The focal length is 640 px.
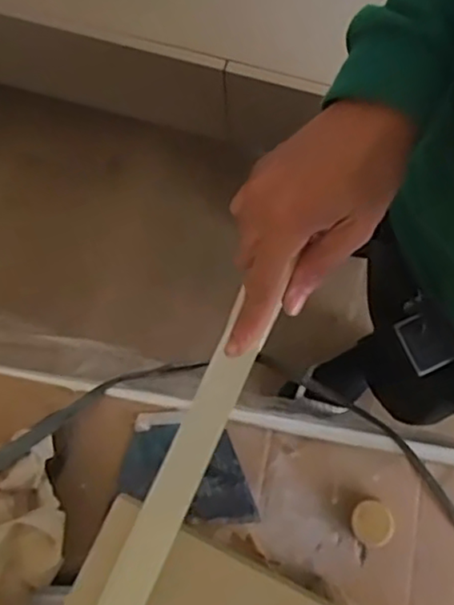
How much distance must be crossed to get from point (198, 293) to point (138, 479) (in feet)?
2.70

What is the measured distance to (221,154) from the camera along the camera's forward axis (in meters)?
1.43

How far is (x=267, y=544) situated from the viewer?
628mm

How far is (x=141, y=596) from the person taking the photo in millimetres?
389

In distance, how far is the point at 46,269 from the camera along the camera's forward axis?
59.16 inches

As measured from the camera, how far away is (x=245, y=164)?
1431mm

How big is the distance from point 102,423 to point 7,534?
0.534 ft

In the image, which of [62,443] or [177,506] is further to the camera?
[62,443]

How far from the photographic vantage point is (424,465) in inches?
25.45

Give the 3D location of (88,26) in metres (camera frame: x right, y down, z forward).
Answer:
(-0.246, -0.489, 1.077)

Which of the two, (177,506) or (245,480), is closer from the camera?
(177,506)

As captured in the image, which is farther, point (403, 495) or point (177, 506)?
point (403, 495)

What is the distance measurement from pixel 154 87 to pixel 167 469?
1.07 metres

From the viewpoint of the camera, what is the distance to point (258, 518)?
0.64 meters

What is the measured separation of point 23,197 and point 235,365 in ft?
3.81

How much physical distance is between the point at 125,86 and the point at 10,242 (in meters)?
0.45

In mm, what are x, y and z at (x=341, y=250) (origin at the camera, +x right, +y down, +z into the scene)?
(69, -32, 381)

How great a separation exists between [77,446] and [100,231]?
0.91 m

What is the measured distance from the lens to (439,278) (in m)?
0.54

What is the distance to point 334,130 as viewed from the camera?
360mm

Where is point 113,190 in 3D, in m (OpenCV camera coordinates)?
(-0.261, -0.264, 1.459)
